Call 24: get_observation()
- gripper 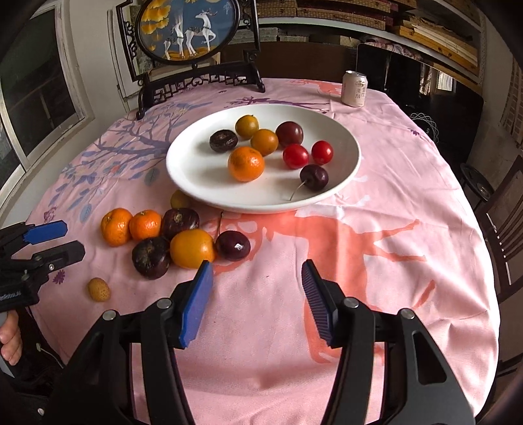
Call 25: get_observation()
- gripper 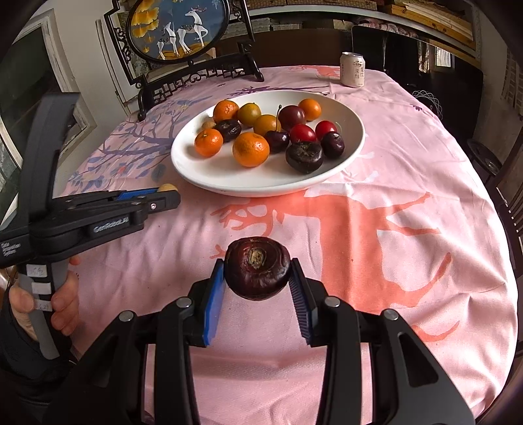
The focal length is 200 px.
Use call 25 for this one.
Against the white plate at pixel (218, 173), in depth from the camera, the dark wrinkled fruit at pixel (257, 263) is closer.
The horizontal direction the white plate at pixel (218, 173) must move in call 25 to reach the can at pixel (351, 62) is right.
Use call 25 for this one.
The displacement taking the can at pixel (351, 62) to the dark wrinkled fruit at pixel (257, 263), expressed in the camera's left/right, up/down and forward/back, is 9 inches left, 15 inches down and 9 inches back.
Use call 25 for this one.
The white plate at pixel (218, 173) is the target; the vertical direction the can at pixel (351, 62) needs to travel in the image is down.
